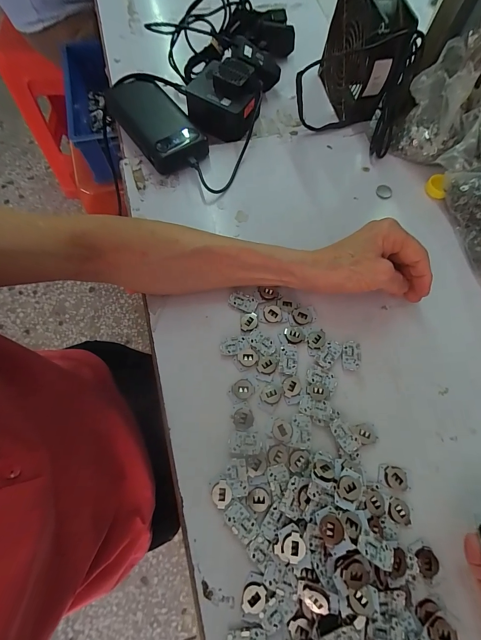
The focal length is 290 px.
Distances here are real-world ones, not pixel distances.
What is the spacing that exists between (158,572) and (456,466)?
972 millimetres

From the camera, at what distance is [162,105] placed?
1.261ft

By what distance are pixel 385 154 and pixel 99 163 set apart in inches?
23.67

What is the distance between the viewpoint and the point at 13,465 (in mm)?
226

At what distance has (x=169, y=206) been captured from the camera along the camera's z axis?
360mm

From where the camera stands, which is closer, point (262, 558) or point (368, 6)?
point (262, 558)

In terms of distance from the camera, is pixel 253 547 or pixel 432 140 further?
pixel 432 140

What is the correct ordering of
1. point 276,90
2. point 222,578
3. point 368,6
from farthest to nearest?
point 276,90, point 368,6, point 222,578

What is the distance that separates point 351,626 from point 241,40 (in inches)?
23.90

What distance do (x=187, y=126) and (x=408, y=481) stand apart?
45.4 centimetres

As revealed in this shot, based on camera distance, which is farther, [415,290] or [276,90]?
[276,90]

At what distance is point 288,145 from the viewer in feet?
1.275

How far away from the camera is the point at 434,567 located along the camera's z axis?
234 mm

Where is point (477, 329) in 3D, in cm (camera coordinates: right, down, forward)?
(25.3, 1.0, 31.4)

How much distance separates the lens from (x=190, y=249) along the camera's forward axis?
0.274m

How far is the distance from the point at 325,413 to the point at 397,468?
76 millimetres

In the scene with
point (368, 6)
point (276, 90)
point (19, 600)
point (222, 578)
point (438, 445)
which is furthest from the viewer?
point (276, 90)

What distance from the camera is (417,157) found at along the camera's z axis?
14.81 inches

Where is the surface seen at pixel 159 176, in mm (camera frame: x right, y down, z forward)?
(-100, -177, 364)

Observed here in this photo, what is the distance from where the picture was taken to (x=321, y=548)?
226 millimetres

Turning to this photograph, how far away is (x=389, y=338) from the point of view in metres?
0.304

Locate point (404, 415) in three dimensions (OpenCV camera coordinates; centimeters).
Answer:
(15.6, 9.1, 28.0)

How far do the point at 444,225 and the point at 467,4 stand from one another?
0.784 ft
